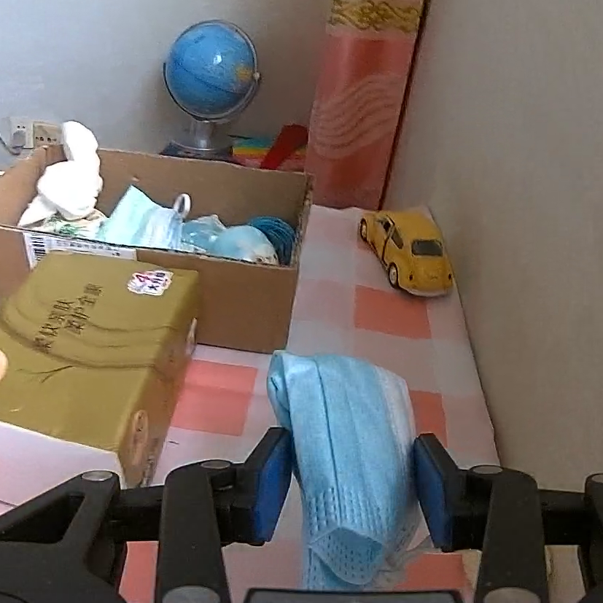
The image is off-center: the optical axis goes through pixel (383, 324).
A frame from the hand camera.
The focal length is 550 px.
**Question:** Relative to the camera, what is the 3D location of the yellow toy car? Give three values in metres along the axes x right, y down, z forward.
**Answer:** (0.038, -0.059, 0.414)

